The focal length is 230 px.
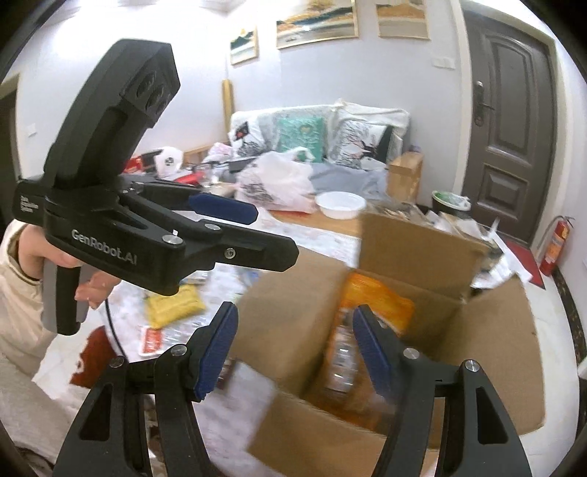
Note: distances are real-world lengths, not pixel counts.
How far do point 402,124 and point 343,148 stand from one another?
0.49m

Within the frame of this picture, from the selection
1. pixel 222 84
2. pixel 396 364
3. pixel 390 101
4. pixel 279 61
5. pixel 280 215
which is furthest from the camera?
pixel 222 84

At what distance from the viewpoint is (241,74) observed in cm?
185.2

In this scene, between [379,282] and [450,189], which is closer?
[379,282]

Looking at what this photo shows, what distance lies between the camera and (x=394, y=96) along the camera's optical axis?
128.3 centimetres

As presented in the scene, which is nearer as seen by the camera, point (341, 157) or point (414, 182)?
point (414, 182)

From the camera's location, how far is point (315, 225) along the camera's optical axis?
586 millimetres

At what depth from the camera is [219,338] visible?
0.09 metres

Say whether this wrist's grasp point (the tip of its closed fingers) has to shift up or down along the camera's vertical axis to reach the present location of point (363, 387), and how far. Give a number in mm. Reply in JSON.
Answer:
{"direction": "down", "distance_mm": 100}

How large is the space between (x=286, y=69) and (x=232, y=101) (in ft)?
2.60

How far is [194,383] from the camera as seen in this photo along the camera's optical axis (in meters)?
0.06

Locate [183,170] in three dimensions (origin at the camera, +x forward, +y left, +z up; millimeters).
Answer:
(1719, 943, 687)

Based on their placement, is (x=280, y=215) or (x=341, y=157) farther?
(x=341, y=157)

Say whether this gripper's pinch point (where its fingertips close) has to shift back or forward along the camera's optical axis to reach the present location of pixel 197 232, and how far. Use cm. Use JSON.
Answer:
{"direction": "back", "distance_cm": 3.7}

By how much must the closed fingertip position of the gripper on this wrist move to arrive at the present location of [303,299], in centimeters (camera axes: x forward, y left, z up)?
(8.0, -1.0, -1.0)

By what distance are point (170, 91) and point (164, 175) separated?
6.181ft

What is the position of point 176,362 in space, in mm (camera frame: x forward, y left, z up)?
(68, 43, -42)

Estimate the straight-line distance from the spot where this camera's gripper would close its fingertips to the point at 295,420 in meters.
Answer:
0.09

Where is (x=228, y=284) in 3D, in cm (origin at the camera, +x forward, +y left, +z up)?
(40.7, 12.0, -6.5)

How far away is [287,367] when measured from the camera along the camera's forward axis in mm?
158

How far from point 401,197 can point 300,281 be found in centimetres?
98.9

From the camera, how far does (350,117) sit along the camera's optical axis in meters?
1.46

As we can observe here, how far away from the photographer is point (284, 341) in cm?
17.4

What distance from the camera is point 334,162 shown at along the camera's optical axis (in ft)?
5.32

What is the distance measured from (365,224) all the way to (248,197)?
50.3 centimetres

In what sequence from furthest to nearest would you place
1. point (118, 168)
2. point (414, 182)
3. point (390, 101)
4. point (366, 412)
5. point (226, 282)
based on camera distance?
point (390, 101)
point (414, 182)
point (226, 282)
point (366, 412)
point (118, 168)

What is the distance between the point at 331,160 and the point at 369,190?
633 millimetres
